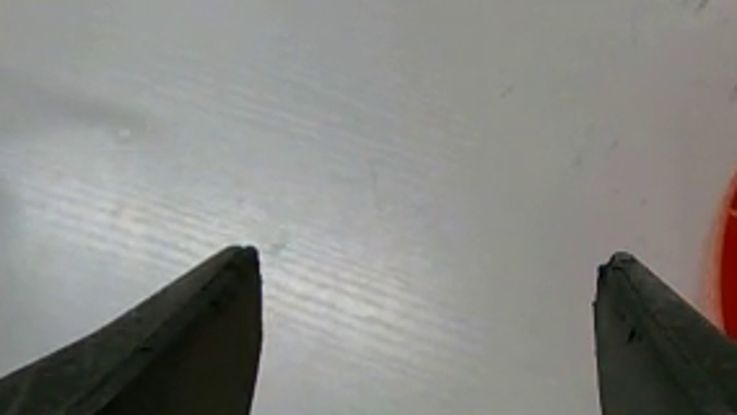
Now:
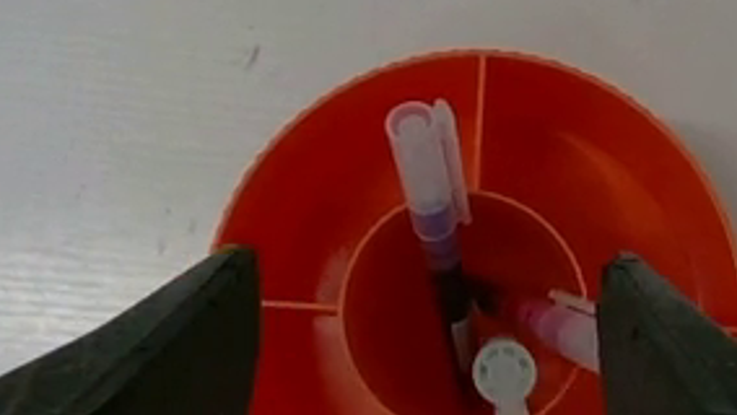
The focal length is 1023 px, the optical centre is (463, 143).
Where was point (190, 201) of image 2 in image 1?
[616, 125]
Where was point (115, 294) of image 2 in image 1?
[525, 197]
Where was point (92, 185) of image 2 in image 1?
[521, 88]
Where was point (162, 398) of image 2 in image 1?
on the gripper
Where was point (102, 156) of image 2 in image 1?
[536, 64]
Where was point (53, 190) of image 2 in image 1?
[482, 85]
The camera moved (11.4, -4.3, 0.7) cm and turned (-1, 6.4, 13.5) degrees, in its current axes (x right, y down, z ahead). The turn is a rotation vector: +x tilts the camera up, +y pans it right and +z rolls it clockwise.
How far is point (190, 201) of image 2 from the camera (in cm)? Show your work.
Same point in image 1: (616, 125)
Lens distortion: small
Without the rotation = (616, 125) rotated by (1, -6.4, -13.5) degrees = (491, 86)
Shift in x = 491 - 190 = 301 px
Pixels from centre = 491 - 463 = 28 px
Depth = (focal length · move right - pixels from centre · move ahead) / shift = (1023 · 11.4 - 28 · 0.7) / 301 = (11662.2 - 19.6) / 301 = 11642.6 / 301 = 38.7 cm
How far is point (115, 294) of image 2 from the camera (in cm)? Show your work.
Same point in image 1: (525, 197)
Lens distortion: small
Without the rotation = (525, 197) rotated by (1, -6.4, -13.5) degrees = (420, 177)
Shift in x = 420 - 115 = 305 px
Pixels from centre = 420 - 463 = -43 px
Depth = (focal length · move right - pixels from centre · move ahead) / shift = (1023 · 11.4 - (-43) · 0.7) / 305 = (11662.2 - (-30.1)) / 305 = 11692.3 / 305 = 38.3 cm
